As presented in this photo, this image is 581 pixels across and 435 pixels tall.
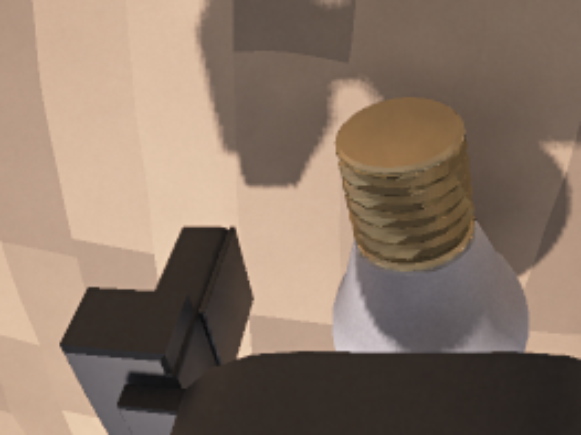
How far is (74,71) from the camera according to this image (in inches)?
7.03

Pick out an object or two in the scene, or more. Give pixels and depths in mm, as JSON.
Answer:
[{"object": "bulb", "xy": [418, 239], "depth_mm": 144}]

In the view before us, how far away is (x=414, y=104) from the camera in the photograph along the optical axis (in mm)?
149

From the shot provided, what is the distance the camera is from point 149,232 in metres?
0.209

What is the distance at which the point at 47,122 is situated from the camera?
191 mm
